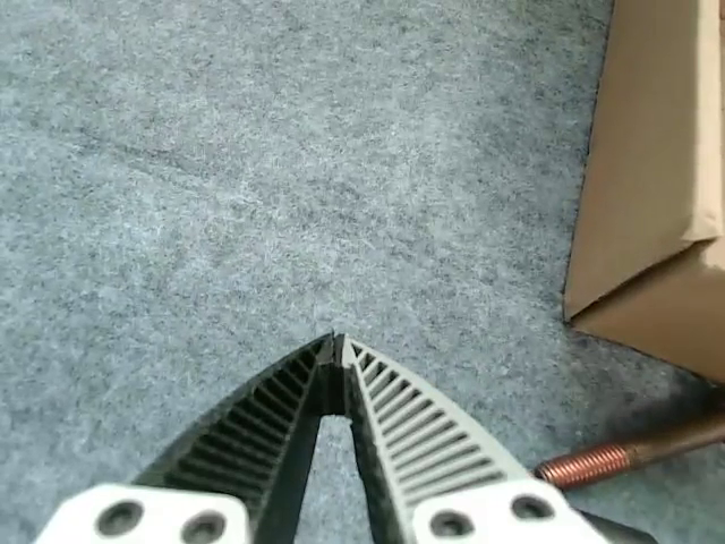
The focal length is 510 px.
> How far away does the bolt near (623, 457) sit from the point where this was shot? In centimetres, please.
The camera is 15 cm from the bolt near (623, 457).
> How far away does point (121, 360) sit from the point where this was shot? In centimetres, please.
The camera is 15 cm from point (121, 360).
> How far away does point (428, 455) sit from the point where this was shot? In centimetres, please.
The camera is 9 cm from point (428, 455).
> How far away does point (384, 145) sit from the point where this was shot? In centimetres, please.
The camera is 19 cm from point (384, 145).
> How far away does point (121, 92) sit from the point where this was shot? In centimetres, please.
The camera is 19 cm from point (121, 92).
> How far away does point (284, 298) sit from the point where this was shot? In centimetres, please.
The camera is 16 cm from point (284, 298).
